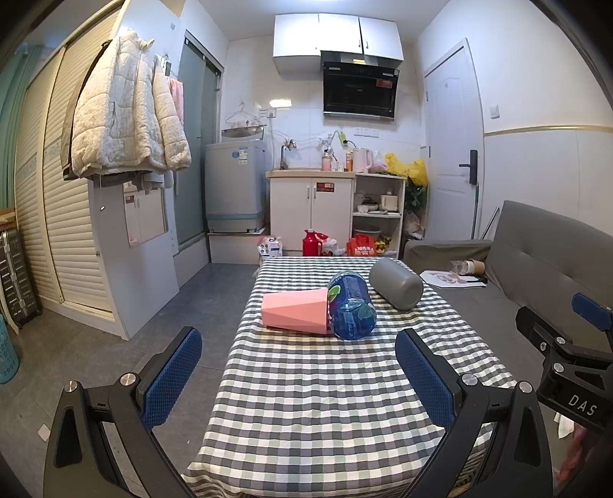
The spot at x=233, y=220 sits 200 centimetres from the camera.
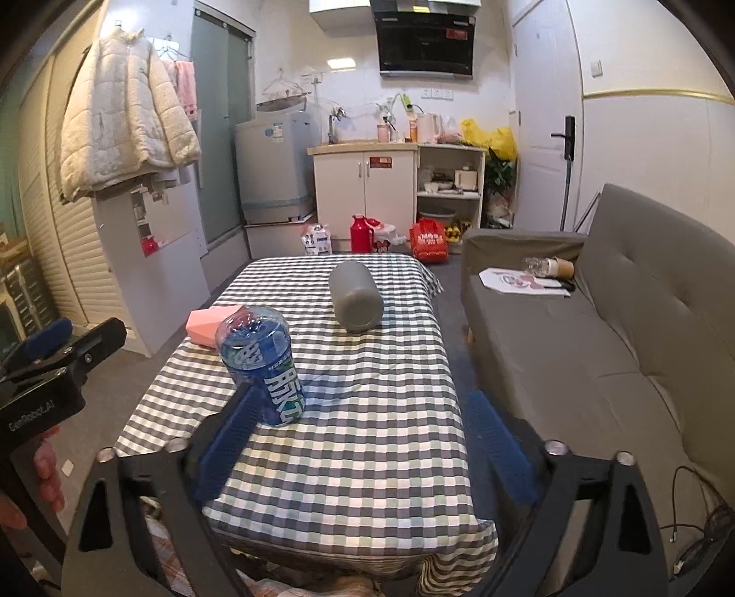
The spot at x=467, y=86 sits 166 centimetres from the camera.
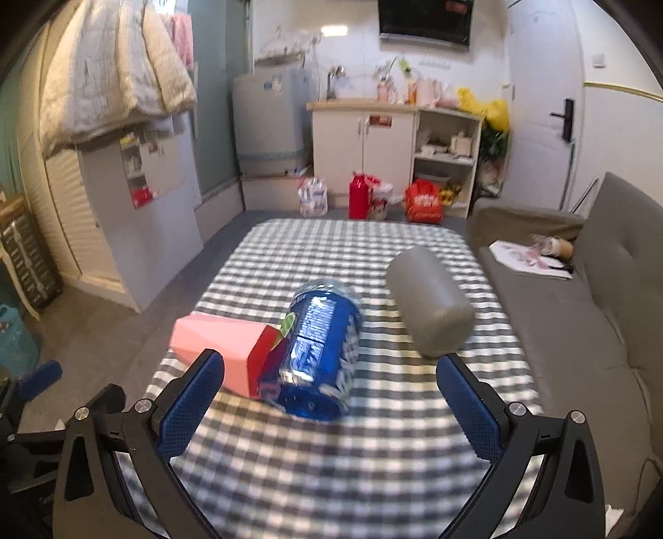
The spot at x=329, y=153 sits 168 centimetres from the camera.
